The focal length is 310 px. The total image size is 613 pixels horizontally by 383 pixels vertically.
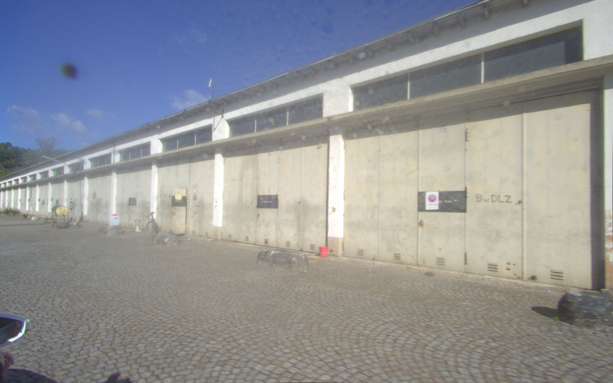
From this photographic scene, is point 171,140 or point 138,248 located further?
point 171,140

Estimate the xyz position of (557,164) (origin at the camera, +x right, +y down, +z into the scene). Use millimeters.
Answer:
(4832, -602, 6031)

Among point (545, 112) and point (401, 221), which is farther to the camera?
point (401, 221)

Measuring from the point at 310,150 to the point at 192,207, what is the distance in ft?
24.1

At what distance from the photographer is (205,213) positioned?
45.4ft

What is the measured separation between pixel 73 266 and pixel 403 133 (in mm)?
8520

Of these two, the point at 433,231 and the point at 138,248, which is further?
the point at 138,248

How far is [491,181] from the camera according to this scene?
6.74m

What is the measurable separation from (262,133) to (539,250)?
329 inches

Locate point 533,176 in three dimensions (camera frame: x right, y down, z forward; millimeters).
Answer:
(4529, -410, 6271)

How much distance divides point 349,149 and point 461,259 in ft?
13.4

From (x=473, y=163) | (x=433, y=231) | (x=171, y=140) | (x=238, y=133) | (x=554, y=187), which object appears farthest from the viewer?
(x=171, y=140)

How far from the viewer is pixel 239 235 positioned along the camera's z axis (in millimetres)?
12218

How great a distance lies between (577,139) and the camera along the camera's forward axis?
19.3ft

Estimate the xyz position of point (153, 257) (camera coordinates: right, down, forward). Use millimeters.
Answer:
(-4207, 1589, 8591)

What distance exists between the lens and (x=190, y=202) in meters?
14.7

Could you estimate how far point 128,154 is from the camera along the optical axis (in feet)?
66.0

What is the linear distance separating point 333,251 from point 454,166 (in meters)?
3.89

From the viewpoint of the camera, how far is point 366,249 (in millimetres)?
8578

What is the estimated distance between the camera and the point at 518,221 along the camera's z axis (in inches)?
252

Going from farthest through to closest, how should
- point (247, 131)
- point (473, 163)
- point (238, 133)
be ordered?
point (238, 133), point (247, 131), point (473, 163)

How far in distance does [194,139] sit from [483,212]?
41.3 feet

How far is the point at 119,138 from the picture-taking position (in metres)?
20.1
